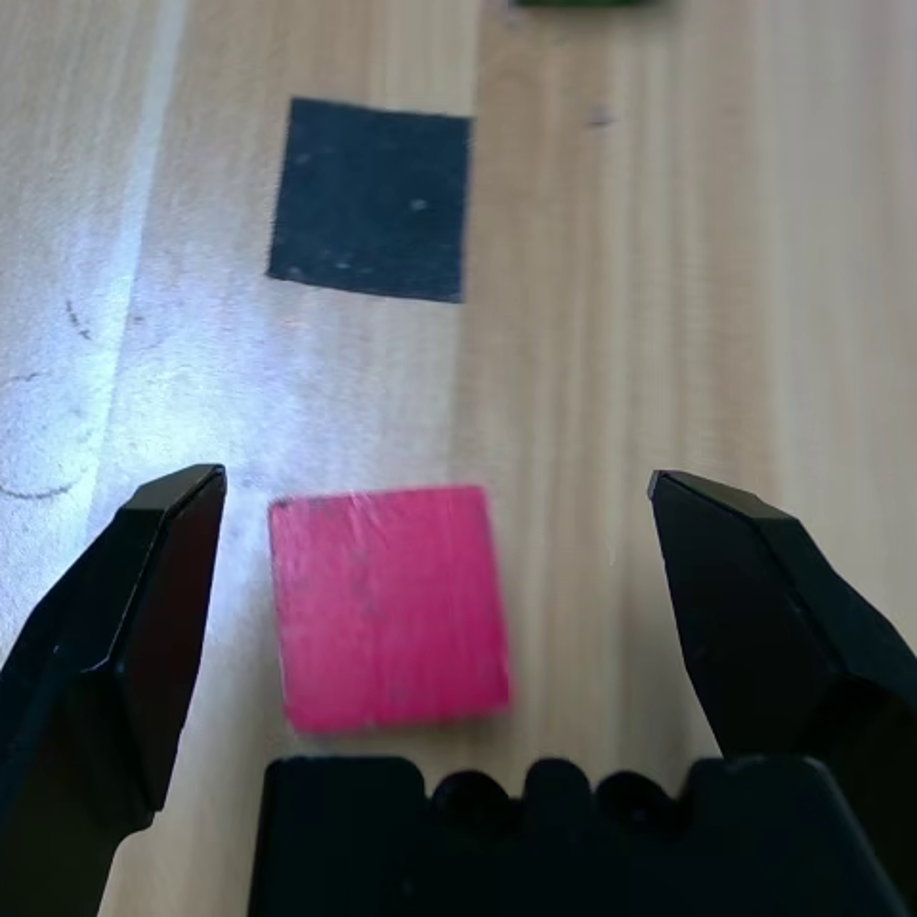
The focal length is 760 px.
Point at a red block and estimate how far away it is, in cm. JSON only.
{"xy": [388, 593], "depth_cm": 13.2}
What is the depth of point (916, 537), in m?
0.18
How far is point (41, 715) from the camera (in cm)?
7.1
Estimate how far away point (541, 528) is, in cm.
17.5
